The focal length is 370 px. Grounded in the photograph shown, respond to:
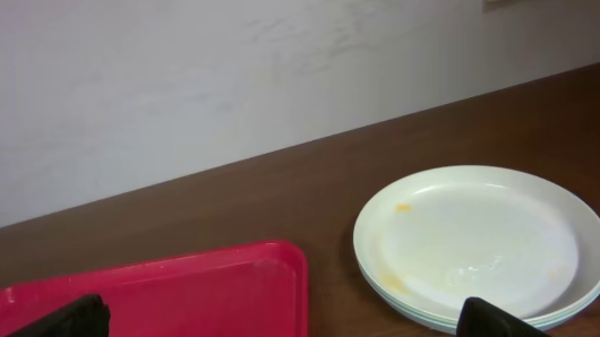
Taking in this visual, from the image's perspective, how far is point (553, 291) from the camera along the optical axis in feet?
0.90

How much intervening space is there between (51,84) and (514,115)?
0.69m

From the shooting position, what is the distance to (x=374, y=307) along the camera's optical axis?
302 millimetres

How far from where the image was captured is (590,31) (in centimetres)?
62.1

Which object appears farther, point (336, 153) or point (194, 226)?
point (336, 153)

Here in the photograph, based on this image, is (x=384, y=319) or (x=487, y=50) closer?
(x=384, y=319)

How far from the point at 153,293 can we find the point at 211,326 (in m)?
0.10

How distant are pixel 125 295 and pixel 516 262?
0.38m

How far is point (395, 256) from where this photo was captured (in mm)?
337

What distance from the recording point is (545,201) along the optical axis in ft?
1.09

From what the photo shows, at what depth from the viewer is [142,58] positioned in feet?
1.82

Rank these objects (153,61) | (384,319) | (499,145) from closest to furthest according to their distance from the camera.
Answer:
(384,319)
(499,145)
(153,61)

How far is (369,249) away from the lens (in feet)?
1.10

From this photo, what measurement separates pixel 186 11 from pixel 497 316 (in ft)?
1.85

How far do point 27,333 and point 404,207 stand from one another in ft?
1.16

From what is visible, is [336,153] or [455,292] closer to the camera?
[455,292]

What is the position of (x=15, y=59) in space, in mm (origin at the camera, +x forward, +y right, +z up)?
(531, -429, 165)

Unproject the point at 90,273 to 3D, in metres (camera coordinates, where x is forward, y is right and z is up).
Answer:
(0.409, -0.244, -0.122)

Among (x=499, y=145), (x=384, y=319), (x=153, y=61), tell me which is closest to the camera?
(x=384, y=319)

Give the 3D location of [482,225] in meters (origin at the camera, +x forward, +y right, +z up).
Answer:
(0.348, 0.170, -0.053)

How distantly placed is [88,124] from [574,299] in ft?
2.12

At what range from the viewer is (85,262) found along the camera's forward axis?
0.47 metres

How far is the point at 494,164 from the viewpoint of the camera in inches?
17.51
